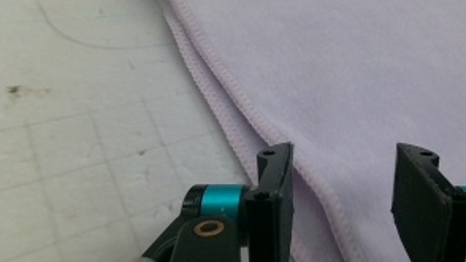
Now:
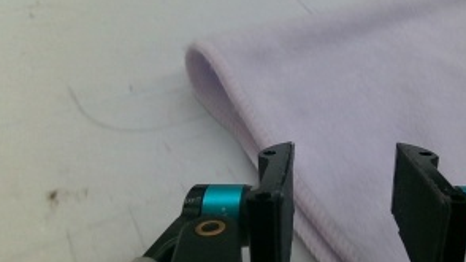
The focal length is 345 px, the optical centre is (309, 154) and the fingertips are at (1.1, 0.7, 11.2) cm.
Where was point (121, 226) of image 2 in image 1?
[80, 123]
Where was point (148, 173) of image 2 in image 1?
[110, 84]
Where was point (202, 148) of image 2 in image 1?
[164, 70]
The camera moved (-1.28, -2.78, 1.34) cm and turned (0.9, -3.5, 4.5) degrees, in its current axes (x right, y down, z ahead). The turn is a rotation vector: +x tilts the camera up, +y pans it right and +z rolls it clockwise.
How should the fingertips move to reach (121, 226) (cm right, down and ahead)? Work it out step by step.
In image 1: (80, 123)
Lens distortion: small
Without the rotation = (80, 123) rotated by (-0.9, 3.5, -4.5) degrees = (108, 146)
Parallax in y = 146 − 226 = -80 px
Pixels from centre = 146 − 154 = -8 px
Depth = (focal length × move down − pixels from centre × move ahead) ÷ parallax = (345 × (-2.78) − (-8) × 1.34) ÷ (-80) = (-959.1 − (-10.72)) ÷ (-80) = -948.38 ÷ (-80) = 11.9 cm
Right of the camera = (x − centre x) × depth ÷ focal length = (121 − 309) × 11.9 ÷ 345 = -6.5 cm
Down from the camera = (y − centre y) × depth ÷ focal length = (226 − 154) × 11.9 ÷ 345 = 2.5 cm
From the fingertips = (right, down, depth) − fingertips = (-6.5, 2.5, 11.9) − (1.1, 0.7, 11.2) = (-7.6, 1.8, 0.7) cm
Would closing now pinch that exact spot? no
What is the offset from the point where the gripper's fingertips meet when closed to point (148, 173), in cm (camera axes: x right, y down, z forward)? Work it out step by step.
In image 1: (110, 84)
Lens distortion: small
Without the rotation = (110, 84) rotated by (-0.9, 3.5, -4.5) degrees = (133, 106)
Parallax in y = 106 − 173 = -67 px
Pixels from centre = 106 − 154 = -48 px
Depth = (focal length × move down − pixels from centre × move ahead) ÷ parallax = (345 × (-2.78) − (-48) × 1.34) ÷ (-67) = (-959.1 − (-64.32)) ÷ (-67) = -894.78 ÷ (-67) = 13.4 cm
Right of the camera = (x − centre x) × depth ÷ focal length = (148 − 309) × 13.4 ÷ 345 = -6.3 cm
Down from the camera = (y − centre y) × depth ÷ focal length = (173 − 154) × 13.4 ÷ 345 = 0.7 cm
From the fingertips = (right, down, depth) − fingertips = (-6.3, 0.7, 13.4) − (1.1, 0.7, 11.2) = (-7.4, 0.0, 2.2) cm
Would closing now pinch that exact spot? no
